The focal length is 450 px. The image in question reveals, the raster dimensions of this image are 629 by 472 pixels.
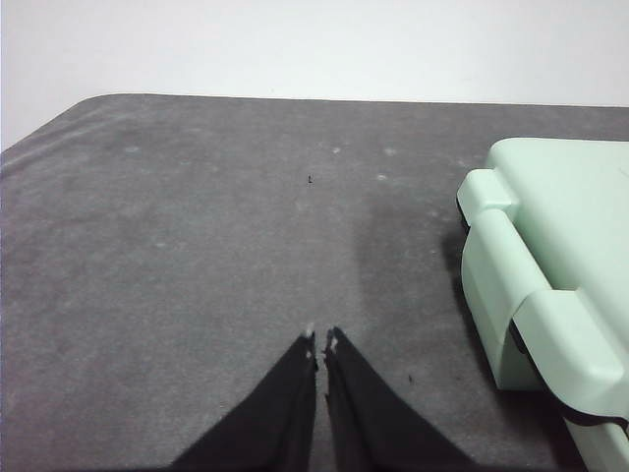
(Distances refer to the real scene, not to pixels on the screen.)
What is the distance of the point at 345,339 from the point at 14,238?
353mm

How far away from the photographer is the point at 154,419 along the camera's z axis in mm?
228

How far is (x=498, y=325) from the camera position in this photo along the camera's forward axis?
231mm

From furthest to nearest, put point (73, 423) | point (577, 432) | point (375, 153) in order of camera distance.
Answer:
point (375, 153), point (73, 423), point (577, 432)

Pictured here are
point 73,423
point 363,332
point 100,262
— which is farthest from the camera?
point 100,262

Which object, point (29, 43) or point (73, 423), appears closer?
point (73, 423)

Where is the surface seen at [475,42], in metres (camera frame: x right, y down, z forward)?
(0.217, -0.275, 0.638)

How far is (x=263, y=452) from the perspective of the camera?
0.069 meters

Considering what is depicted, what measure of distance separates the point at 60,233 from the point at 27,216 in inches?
1.82

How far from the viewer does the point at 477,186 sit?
28.5cm

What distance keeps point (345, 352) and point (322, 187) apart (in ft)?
1.144

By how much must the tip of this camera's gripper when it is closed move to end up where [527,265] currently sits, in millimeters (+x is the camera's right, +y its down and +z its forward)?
(101, -15, 100)

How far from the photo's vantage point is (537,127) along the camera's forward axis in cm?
59.9

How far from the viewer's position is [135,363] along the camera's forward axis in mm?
258

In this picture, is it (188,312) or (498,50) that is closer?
(188,312)

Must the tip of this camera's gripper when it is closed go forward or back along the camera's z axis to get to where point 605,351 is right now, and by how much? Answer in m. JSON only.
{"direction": "forward", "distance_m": 0.048}

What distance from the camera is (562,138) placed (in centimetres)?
57.0

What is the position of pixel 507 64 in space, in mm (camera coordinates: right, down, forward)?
(271, -251, 655)

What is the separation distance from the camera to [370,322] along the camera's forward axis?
11.41 inches

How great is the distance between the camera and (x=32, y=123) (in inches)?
27.35

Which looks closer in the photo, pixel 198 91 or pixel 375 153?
pixel 375 153

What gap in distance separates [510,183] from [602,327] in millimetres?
123

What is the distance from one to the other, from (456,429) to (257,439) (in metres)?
0.187

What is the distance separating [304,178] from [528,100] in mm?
430

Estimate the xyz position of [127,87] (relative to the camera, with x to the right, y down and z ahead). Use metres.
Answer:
(-0.290, -0.223, 0.669)

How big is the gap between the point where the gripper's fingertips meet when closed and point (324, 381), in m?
0.138

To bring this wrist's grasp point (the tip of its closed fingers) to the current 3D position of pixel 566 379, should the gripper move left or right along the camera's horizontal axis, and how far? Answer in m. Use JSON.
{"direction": "right", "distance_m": 0.093}
